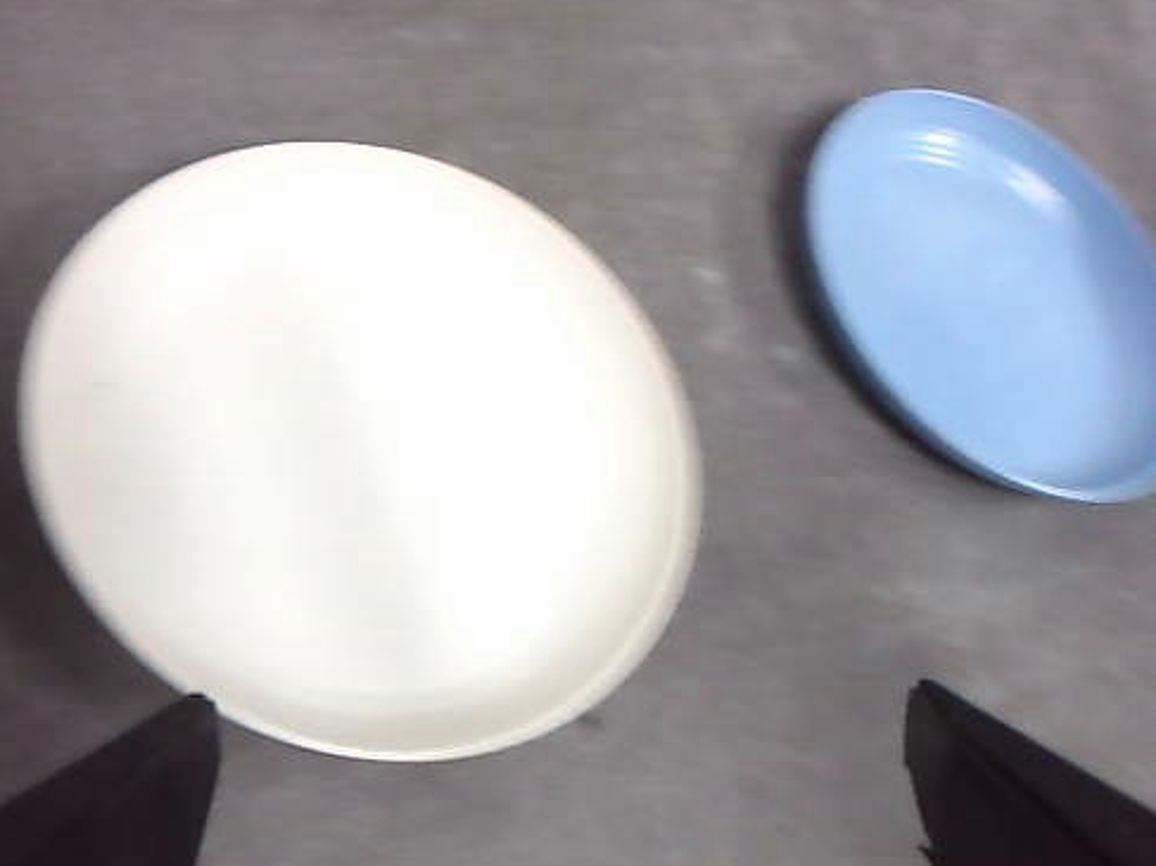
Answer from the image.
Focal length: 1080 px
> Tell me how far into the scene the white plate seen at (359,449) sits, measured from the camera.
13.7 inches
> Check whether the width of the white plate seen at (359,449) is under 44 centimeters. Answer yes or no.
Yes
